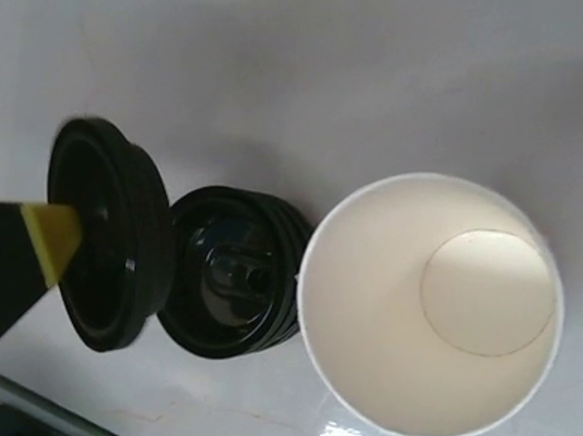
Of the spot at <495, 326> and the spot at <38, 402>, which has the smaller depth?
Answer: The spot at <495, 326>.
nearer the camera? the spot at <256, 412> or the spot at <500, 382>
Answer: The spot at <500, 382>.
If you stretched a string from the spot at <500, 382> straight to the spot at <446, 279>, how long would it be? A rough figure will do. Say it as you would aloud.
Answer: Two inches.
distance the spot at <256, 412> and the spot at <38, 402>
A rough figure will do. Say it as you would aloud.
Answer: Eight inches.
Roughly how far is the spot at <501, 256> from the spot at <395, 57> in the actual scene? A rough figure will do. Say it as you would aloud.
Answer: Five inches.
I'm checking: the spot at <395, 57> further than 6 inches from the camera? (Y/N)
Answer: Y.
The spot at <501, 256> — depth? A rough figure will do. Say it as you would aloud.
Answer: Eleven inches.
